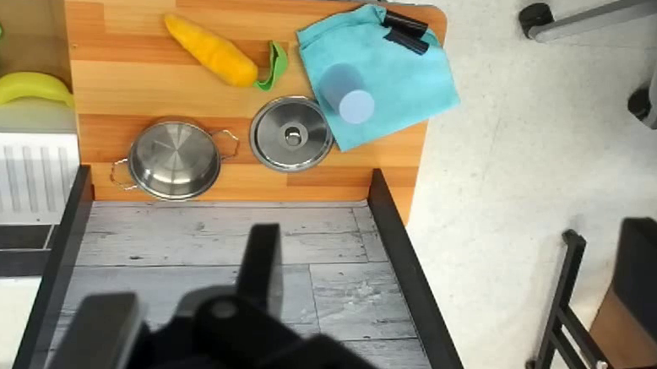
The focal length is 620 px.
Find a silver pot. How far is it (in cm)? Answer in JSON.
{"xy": [175, 160], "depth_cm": 70.0}
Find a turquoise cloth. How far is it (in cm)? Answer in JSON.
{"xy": [409, 83], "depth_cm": 65.2}
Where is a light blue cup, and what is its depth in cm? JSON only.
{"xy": [347, 92], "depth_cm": 61.5}
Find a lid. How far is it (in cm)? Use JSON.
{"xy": [291, 134], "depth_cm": 70.8}
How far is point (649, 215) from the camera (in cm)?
155.5
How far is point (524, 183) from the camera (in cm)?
144.0
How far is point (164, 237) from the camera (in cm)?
67.1
